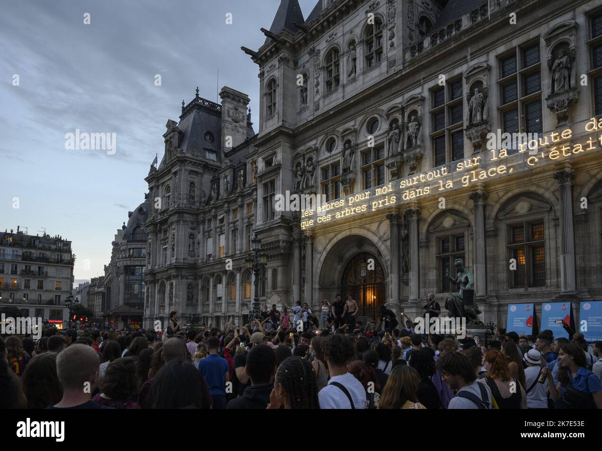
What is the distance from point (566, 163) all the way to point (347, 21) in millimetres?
16503

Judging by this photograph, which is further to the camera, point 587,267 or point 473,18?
point 473,18

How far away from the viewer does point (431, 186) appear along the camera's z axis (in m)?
23.0

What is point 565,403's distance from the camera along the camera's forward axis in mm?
6992

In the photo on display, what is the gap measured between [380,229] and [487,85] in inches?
331

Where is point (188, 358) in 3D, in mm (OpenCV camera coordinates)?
(-1864, 2201, 8357)

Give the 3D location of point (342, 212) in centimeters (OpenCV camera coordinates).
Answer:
(227, -68, 2738)

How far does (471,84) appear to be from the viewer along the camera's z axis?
22.4 meters

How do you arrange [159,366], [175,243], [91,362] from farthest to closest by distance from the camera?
[175,243], [159,366], [91,362]

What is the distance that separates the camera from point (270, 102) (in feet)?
114

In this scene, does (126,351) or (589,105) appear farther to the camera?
(589,105)

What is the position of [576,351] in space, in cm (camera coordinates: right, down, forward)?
(378, 172, 691)

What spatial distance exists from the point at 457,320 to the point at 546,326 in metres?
3.41

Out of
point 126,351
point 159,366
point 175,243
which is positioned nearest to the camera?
point 159,366

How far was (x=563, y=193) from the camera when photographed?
18.4m

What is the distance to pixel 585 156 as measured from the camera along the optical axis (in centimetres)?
1792

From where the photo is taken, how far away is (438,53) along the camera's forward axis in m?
23.8

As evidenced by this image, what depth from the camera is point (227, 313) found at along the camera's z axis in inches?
1778

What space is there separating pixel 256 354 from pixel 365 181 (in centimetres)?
2313

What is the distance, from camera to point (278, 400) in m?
4.70

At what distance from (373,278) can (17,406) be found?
24.8 meters

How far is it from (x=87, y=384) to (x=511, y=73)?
21.4m

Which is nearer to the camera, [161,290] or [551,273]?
[551,273]
